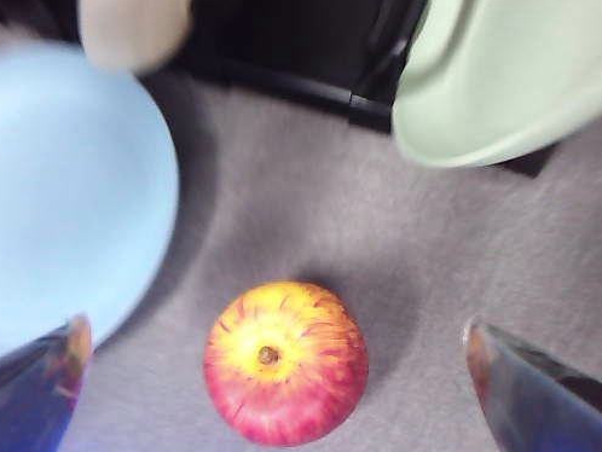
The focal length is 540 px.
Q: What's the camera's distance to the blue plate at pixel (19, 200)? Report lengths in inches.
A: About 12.9 in
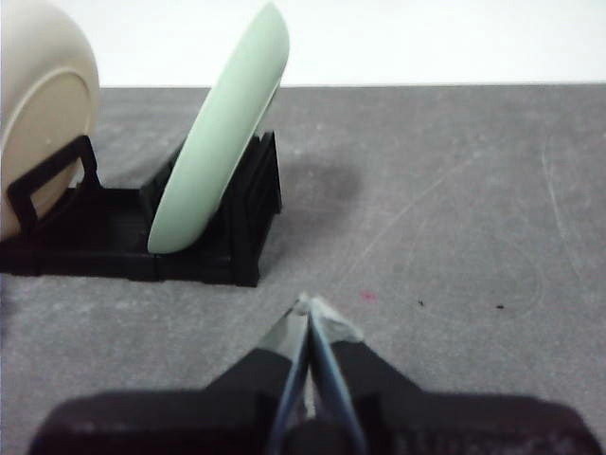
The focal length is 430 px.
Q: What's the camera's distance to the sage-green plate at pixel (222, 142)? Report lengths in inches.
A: About 9.3 in
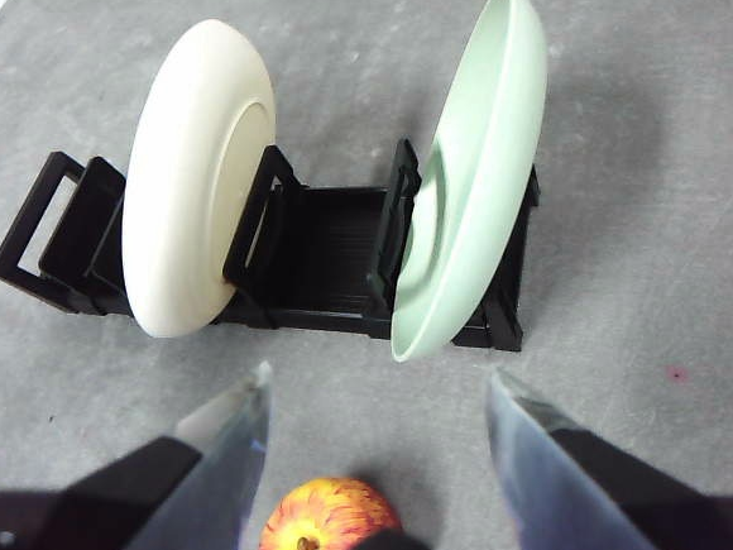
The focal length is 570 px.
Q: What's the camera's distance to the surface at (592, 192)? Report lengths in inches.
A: About 14.7 in
